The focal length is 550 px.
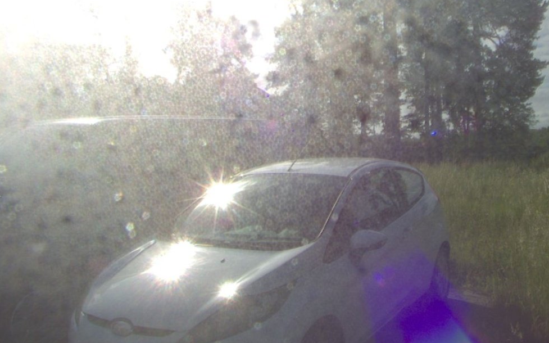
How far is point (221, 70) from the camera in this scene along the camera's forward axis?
204 ft

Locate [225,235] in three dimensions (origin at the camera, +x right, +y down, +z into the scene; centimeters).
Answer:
(-34, 45, 404)

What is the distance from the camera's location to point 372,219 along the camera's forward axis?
4.69 metres

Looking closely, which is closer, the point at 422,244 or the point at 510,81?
the point at 422,244

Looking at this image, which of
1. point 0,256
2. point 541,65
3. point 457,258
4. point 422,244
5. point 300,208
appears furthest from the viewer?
point 541,65

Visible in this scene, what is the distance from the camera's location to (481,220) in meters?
9.40

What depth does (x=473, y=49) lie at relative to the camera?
52.5 meters

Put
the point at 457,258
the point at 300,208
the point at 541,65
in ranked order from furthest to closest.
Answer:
the point at 541,65 > the point at 457,258 > the point at 300,208

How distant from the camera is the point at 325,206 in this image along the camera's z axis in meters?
5.87

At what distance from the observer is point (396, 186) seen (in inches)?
183

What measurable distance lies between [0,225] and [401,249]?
3.05 meters

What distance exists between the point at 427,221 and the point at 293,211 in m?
1.25

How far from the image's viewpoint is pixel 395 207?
4.53 meters

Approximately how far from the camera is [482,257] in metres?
6.21

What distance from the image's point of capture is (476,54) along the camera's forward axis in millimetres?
44439

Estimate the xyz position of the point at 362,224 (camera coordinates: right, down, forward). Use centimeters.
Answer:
(77, 44, 474)

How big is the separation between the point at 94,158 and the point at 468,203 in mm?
7524

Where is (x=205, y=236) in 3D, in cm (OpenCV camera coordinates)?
(-49, 45, 407)

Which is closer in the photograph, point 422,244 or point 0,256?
point 0,256

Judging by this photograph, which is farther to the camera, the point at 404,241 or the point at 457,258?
the point at 457,258

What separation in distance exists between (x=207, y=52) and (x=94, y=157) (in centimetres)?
6064

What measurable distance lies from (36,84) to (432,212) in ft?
212

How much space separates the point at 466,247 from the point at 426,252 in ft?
7.04
